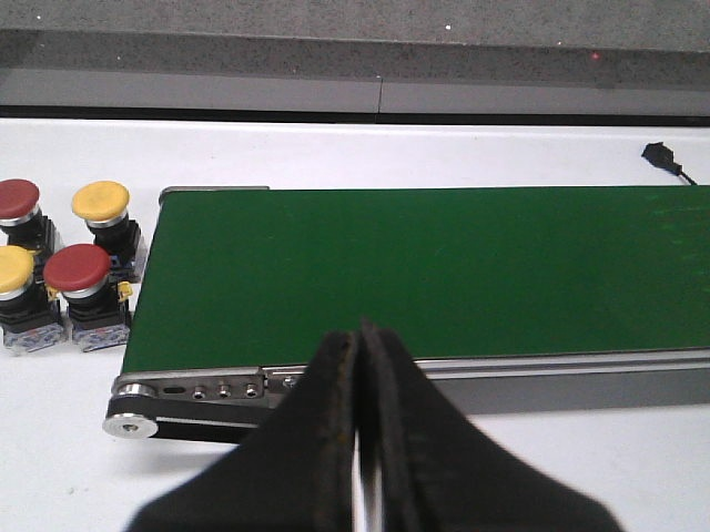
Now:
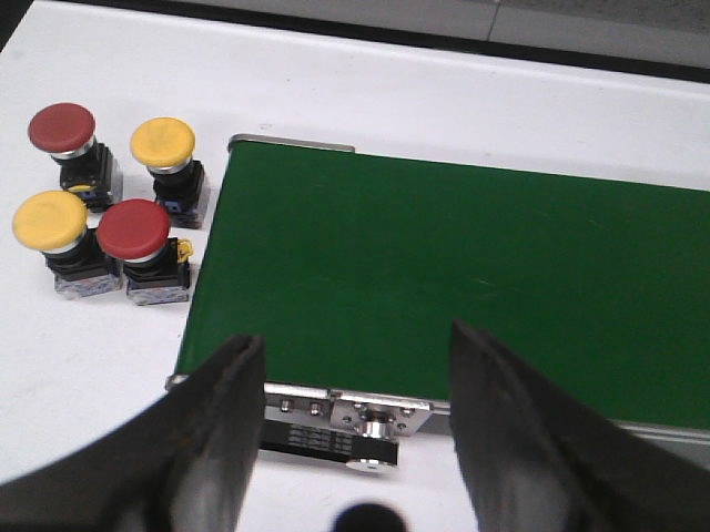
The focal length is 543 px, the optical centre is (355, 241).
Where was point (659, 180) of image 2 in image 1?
hidden
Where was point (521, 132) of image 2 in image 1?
[415, 176]
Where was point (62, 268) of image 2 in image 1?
[10, 318]
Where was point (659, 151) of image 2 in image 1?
[529, 177]
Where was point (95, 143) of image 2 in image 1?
[40, 213]
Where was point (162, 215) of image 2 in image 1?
[102, 254]
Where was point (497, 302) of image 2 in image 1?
[400, 285]
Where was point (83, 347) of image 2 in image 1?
[32, 395]
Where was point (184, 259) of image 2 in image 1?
[125, 299]
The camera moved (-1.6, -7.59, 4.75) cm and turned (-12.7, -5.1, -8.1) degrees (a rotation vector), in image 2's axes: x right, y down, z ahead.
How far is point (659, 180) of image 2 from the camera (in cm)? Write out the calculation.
In image 1: hidden, so can't triangulate
Depth by eye ≈ 43.5 cm
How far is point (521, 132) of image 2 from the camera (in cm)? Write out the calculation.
In image 1: (415, 176)
Lens distortion: small
With the camera's turn undone = (415, 176) rotated by (12.7, 5.1, 8.1) degrees = (487, 60)
Shift in y = 60 - 132 = -72 px
Pixels from centre = 60 - 241 = -181 px
Depth = (focal length * move down - pixels from centre * move ahead) / shift = (543 * (-7.59) - (-181) * 4.75) / (-72) = (-4121.37 - (-859.75)) / (-72) = -3261.62 / (-72) = 45.3 cm
